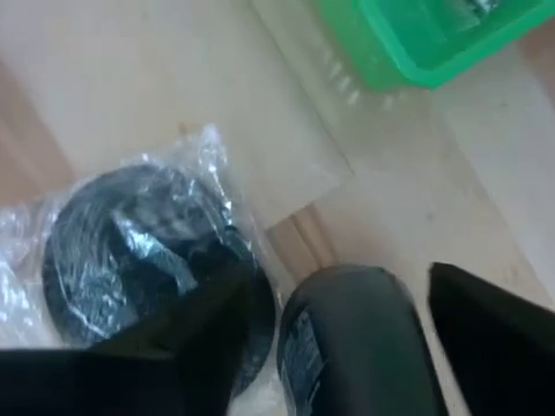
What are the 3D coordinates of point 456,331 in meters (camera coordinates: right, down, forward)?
(0.042, 0.029, 0.085)

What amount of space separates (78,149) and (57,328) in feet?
0.202

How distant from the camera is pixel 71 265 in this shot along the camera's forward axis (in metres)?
0.129

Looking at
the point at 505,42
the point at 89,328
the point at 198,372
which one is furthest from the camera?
the point at 89,328

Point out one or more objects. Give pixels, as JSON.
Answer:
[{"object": "clear bag", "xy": [133, 272]}]

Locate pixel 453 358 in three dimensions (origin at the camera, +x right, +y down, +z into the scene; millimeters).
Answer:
(43, 37, 87)

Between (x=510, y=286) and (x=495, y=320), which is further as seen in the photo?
(x=510, y=286)

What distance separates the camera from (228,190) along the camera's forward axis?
0.454 feet

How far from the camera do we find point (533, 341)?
60mm

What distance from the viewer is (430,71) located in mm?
87

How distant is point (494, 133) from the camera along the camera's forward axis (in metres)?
0.141

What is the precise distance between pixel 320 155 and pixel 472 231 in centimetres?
6.7

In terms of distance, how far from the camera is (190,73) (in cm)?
13.8

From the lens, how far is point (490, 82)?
5.53 inches

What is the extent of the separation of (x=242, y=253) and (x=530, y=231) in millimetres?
114

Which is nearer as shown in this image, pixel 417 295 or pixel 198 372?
pixel 198 372

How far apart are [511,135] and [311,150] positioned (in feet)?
0.263

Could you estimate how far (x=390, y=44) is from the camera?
0.278 ft
